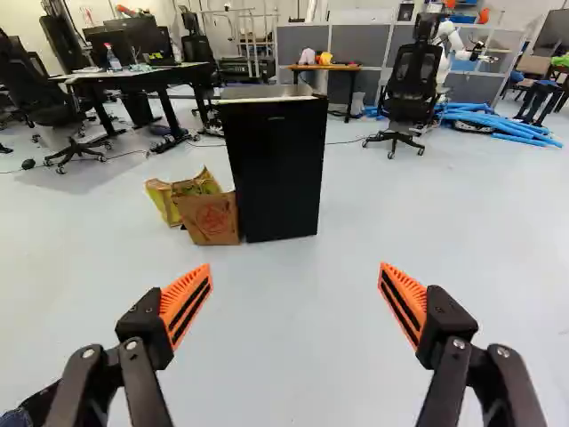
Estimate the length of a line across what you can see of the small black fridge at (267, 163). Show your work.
Real size ≈ 43.3 cm
Edge pixels: (230, 164), (322, 162)
Size in the image = √((322 − 230)² + (164 − 162)²) = 92 px
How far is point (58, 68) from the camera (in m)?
3.984
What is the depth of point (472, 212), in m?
1.514
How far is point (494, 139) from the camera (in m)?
2.656
